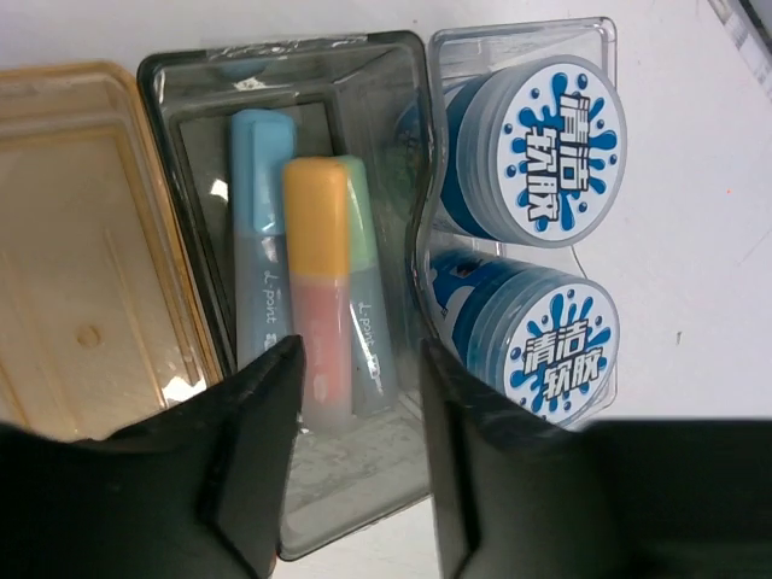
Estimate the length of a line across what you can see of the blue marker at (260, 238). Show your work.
Actual span ≈ 1.9 cm
Edge pixels: (234, 238), (285, 239)
Span in the image = sqrt((285 - 234)^2 + (239 - 238)^2) = 51 px
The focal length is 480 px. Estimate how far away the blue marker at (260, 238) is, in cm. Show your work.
Distance = focal length * actual span / span in the image = 480 * 1.9 / 51 = 17.9 cm
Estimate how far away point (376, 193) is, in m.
0.197
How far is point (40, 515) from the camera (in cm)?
4.3
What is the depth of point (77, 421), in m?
0.180
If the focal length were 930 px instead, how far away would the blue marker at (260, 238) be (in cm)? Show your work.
Distance = focal length * actual span / span in the image = 930 * 1.9 / 51 = 34.6 cm
